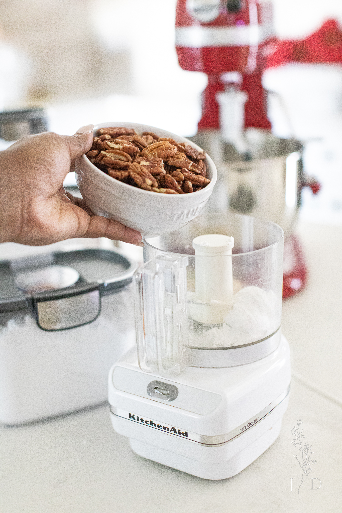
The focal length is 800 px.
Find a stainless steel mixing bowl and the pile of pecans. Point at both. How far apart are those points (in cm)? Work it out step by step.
Stainless steel mixing bowl: pixel (257, 176), depth ≈ 97.8 cm
Pile of pecans: pixel (149, 160), depth ≈ 69.5 cm
Difference across the image ≈ 12.5 cm
Depth difference = 97.8 - 69.5 = 28.3 cm
Distance = √(difference across the image² + depth difference²) = √(12.5² + 28.3²) = 30.9 cm
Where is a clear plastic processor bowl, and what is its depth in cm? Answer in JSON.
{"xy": [210, 295], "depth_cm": 74.4}
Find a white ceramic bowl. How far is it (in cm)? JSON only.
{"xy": [138, 199], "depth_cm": 66.2}
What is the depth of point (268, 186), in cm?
98.8
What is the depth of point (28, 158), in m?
0.693
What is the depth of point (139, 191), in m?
0.656
